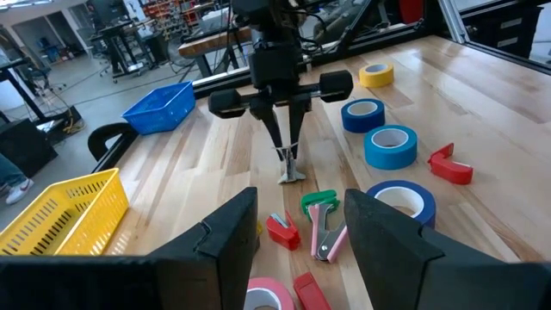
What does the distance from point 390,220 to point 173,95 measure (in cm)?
70.6

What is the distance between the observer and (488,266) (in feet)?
0.14

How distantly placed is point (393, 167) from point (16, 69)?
4.74 metres

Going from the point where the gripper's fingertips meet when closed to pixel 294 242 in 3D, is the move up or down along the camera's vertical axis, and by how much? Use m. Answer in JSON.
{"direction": "down", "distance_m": 0.062}

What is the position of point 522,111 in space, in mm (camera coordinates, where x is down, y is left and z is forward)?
(-59, -311, 351)

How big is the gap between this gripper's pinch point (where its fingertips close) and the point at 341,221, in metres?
0.19

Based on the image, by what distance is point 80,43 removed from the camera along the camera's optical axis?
15.378 ft

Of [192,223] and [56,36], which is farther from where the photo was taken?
[56,36]

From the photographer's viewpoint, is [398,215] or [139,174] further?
[139,174]

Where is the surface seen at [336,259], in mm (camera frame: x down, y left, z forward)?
(91, -53, 249)

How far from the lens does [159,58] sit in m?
4.92

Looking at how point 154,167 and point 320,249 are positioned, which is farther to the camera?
point 154,167

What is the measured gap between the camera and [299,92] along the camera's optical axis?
0.36 meters

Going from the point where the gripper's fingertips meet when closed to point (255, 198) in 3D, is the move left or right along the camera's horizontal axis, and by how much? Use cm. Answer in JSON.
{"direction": "left", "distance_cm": 1.8}

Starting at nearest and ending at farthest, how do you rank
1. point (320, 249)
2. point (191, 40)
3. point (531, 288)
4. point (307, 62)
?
point (531, 288), point (320, 249), point (307, 62), point (191, 40)

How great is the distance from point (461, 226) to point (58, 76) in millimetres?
5846

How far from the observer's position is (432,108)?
410 millimetres

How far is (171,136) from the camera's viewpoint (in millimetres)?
576

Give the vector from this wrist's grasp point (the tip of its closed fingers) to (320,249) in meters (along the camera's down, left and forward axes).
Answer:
(0.063, -0.029, 0.140)

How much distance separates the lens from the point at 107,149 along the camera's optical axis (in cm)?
59.4

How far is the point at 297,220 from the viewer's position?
0.30 m

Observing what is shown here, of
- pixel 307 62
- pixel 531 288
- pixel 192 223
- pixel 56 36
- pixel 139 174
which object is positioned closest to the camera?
pixel 531 288

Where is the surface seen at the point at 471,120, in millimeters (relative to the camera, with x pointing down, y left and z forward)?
(-48, -254, 362)

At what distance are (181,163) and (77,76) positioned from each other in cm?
545.8

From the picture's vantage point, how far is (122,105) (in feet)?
12.18

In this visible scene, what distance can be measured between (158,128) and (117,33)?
485.9 cm

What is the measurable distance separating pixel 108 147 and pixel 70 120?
150.59 inches
